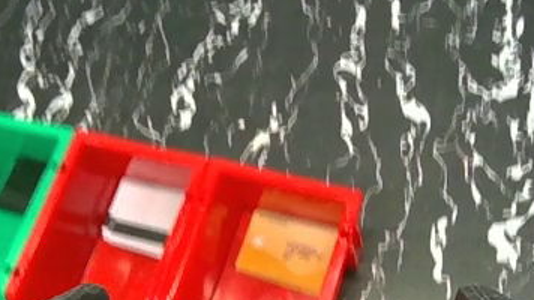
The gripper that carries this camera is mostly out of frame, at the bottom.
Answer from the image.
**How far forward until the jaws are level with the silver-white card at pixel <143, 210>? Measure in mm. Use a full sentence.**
The axial distance from the jaws to the silver-white card at pixel <143, 210> is 261 mm.

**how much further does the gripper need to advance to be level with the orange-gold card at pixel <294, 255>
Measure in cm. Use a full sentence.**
For the fingertips to be even with the orange-gold card at pixel <294, 255>, the arm must advance 21.1 cm.

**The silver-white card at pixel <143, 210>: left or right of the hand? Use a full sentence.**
With the gripper as reference, the silver-white card at pixel <143, 210> sits to the left.

